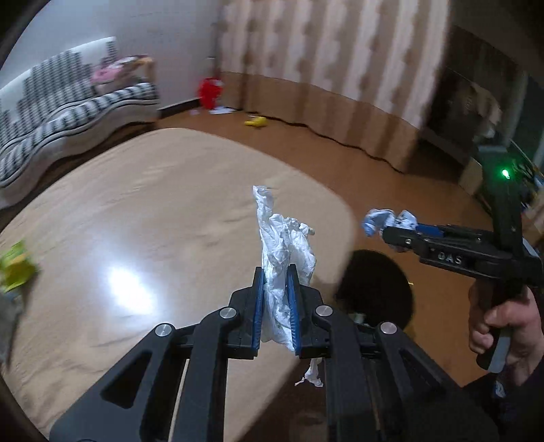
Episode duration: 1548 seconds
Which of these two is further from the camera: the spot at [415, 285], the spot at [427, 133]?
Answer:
The spot at [427, 133]
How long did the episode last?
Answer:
1548 seconds
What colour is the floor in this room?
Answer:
The floor is orange-brown.
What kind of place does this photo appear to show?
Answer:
It shows an indoor room that looks like a living area, with a sofa and curtains.
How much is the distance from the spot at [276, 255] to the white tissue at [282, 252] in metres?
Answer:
Around 0.005 meters
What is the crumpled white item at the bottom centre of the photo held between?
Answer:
The black gripper's fingers
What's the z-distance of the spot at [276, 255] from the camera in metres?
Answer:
Around 0.122 meters
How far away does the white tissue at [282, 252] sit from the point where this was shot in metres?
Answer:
Around 0.125 meters
